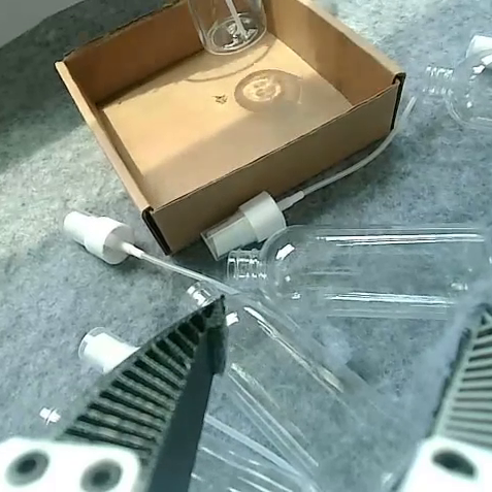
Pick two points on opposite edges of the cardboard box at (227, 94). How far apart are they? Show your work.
True span ≈ 15.4 cm
Opposite edges: (109, 159), (349, 29)
Span in pixels = √((349 - 109)² + (159 - 29)²) = 273 px
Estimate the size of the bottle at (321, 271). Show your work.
True span ≈ 12.6 cm
Opposite edges: (228, 271), (489, 273)
Span in pixels = √((489 - 228)² + (273 - 271)²) = 261 px
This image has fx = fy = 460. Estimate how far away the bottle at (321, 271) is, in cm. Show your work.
Depth = focal length × true span / span in pixels = 460 × 12.6 / 261 = 22.2 cm
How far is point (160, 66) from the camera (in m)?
0.341
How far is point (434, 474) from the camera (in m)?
0.068
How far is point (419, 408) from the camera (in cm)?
19.5
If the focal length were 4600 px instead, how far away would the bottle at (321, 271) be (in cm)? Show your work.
Depth = focal length × true span / span in pixels = 4600 × 12.6 / 261 = 222.1 cm
